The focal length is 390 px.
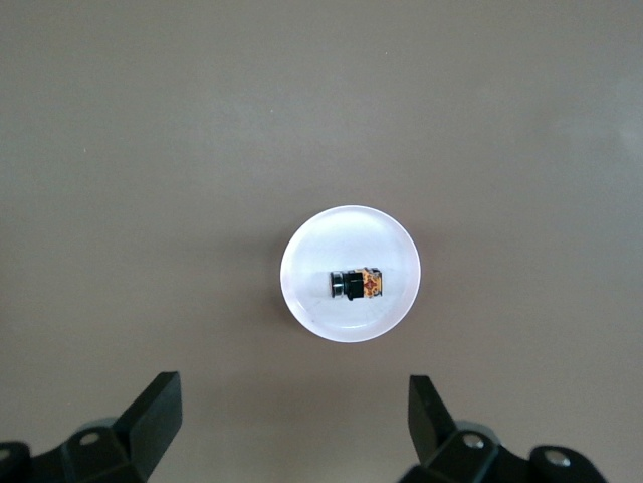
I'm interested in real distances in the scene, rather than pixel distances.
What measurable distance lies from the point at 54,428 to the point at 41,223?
28.8cm

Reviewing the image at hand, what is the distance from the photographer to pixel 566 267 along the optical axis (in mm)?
545

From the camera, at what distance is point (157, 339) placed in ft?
1.739

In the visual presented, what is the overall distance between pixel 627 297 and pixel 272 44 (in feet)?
1.979

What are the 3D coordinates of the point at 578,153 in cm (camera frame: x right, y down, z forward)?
(34.4, -12.2, 52.2)

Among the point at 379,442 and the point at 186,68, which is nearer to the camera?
the point at 186,68

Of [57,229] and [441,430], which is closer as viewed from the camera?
[441,430]

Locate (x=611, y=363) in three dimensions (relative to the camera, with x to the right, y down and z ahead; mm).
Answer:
(425, 178, 570)

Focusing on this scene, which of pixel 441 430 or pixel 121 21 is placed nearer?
pixel 441 430

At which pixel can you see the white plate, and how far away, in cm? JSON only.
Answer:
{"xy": [312, 302], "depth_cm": 52.6}

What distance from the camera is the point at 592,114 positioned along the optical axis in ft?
1.691

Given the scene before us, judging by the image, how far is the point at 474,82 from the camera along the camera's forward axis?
1.647ft

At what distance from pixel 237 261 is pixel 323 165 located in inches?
6.68

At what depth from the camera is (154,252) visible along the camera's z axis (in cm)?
51.2

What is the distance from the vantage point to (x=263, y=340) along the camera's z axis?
0.538 m

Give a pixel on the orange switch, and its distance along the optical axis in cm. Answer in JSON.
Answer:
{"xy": [357, 286], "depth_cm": 49.9}

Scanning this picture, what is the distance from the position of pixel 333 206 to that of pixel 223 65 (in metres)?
0.224

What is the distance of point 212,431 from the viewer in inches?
21.81

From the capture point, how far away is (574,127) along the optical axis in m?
0.517
